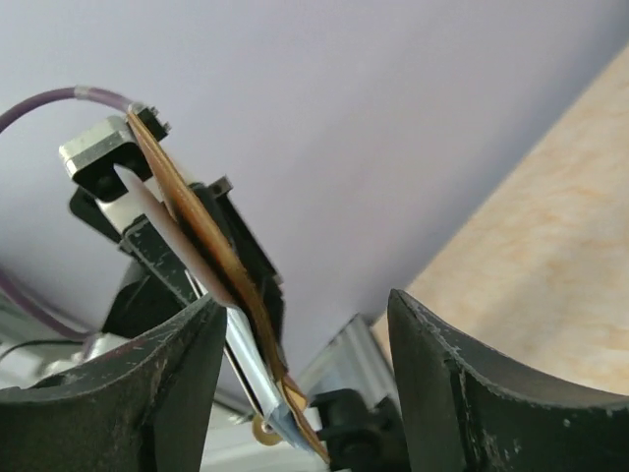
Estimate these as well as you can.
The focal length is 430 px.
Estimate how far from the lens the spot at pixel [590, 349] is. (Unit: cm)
45.3
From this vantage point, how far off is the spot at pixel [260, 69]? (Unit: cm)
62.8
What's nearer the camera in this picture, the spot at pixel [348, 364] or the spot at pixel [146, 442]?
spot at pixel [146, 442]
